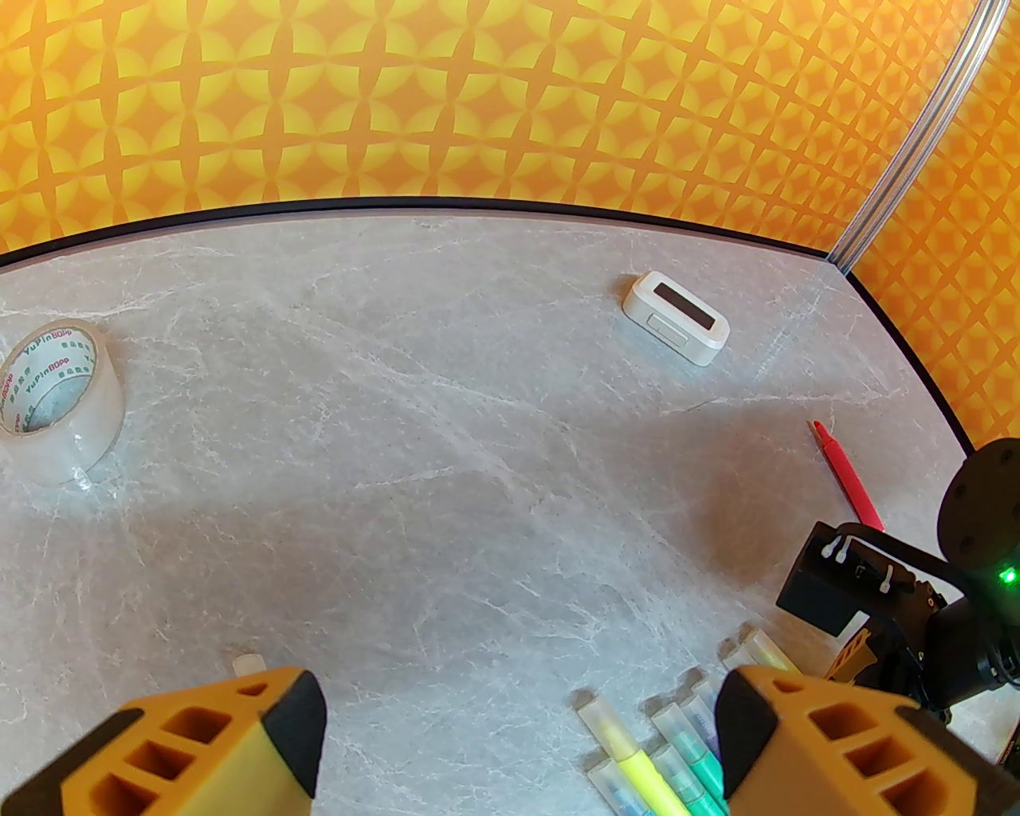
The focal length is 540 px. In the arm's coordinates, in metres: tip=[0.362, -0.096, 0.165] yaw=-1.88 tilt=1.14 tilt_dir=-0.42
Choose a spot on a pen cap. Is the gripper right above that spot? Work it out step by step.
Pen cap: at (600, 718)
Where the gripper would land: (403, 734)
Error right in the image ~ 0.094 m
Error up in the image ~ 0.007 m
Image right, in the arm's axes = (cos(yaw), sin(yaw)) = (cos(-1.88), sin(-1.88)) = (-0.304, -0.953)
Image up, in the arm's axes = (-sin(yaw), cos(yaw)) = (0.953, -0.304)
Move = error right * image right + error up * image up = 0.094 * (-0.304, -0.953) + 0.007 * (0.953, -0.304) = (-0.022, -0.092) m
New position = tip + move = (0.362, -0.096) + (-0.022, -0.092) = (0.340, -0.188) m
Distance to move = sqrt((-0.022)**2 + (-0.092)**2) = 0.095 m
Lined up (within 0.02 m)? 0.095 >= 0.02, so no
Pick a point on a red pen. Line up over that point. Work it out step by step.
Red pen: at (833, 452)
Where the gripper would land: (403, 734)
Error right in the image ~ 0.342 m
Error up in the image ~ 0.197 m
Image right, in the arm's axes = (cos(yaw), sin(yaw)) = (cos(-1.88), sin(-1.88)) = (-0.304, -0.953)
Image up, in the arm's axes = (-sin(yaw), cos(yaw)) = (0.953, -0.304)
Move = error right * image right + error up * image up = 0.342 * (-0.304, -0.953) + 0.197 * (0.953, -0.304) = (0.084, -0.386) m
New position = tip + move = (0.362, -0.096) + (0.084, -0.386) = (0.446, -0.482) m
Distance to move = sqrt(0.084**2 + (-0.386)**2) = 0.395 m
Lined up before the move (within 0.02 m)? 0.395 >= 0.02, so no
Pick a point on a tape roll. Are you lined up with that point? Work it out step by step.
Tape roll: at (61, 372)
Where the gripper would land: (403, 734)
Error right in the image ~ -0.252 m
Error up in the image ~ 0.170 m
Image right, in the arm's axes = (cos(yaw), sin(yaw)) = (cos(-1.88), sin(-1.88)) = (-0.304, -0.953)
Image up, in the arm's axes = (-sin(yaw), cos(yaw)) = (0.953, -0.304)
Move = error right * image right + error up * image up = -0.252 * (-0.304, -0.953) + 0.170 * (0.953, -0.304) = (0.239, 0.188) m
New position = tip + move = (0.362, -0.096) + (0.239, 0.188) = (0.601, 0.092) m
Distance to move = sqrt(0.239**2 + 0.188**2) = 0.304 m
Lined up (within 0.02 m)? 0.304 >= 0.02, so no
